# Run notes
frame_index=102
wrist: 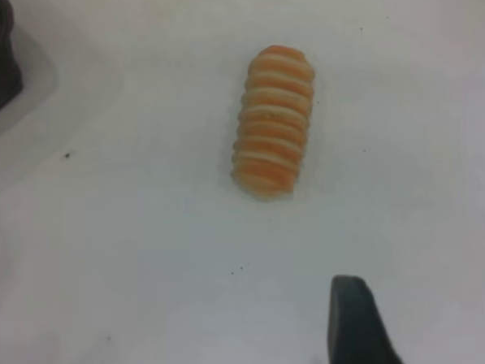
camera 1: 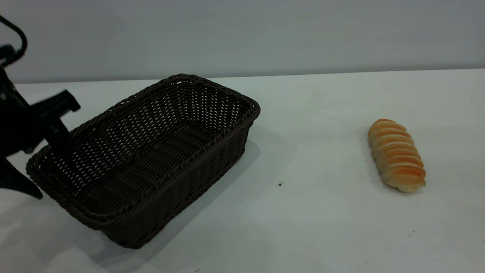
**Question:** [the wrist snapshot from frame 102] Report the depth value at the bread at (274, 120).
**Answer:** 423 millimeters or so.

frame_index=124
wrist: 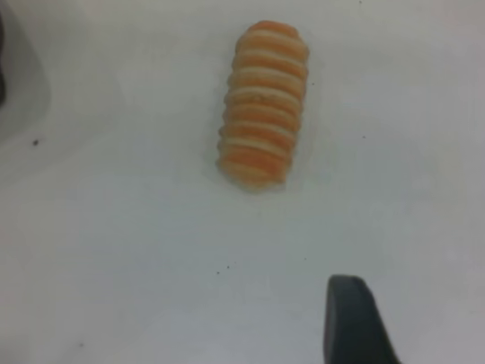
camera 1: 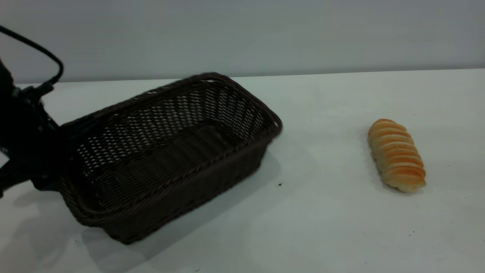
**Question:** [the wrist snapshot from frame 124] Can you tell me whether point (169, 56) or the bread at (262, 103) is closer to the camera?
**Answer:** It looks like the bread at (262, 103) is nearer.

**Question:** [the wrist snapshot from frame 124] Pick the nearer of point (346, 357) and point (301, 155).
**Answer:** Point (346, 357) is closest.

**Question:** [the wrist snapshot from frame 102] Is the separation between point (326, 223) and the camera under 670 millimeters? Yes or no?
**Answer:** yes

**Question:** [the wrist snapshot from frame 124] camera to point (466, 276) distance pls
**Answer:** 415 millimeters.

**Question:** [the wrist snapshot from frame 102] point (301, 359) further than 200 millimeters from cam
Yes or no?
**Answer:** yes

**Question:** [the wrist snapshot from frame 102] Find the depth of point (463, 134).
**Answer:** It's about 459 millimeters away.

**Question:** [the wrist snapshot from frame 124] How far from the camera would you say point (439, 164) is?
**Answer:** Close to 448 millimeters.

